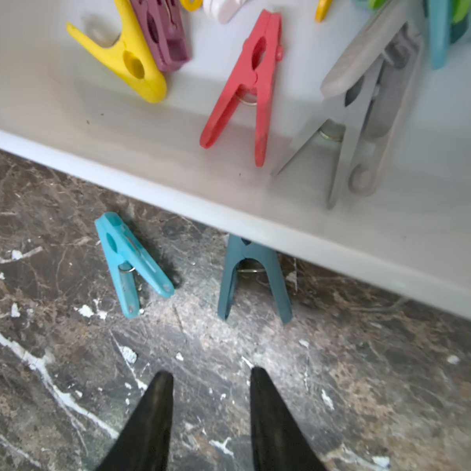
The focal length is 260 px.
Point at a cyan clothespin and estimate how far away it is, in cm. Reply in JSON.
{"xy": [128, 259], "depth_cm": 14.1}
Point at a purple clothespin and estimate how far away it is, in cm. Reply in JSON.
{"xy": [168, 18], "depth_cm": 11.6}
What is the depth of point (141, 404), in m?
0.076
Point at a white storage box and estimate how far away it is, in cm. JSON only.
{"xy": [468, 234], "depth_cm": 9.4}
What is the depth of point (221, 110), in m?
0.117
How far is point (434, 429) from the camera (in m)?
0.119
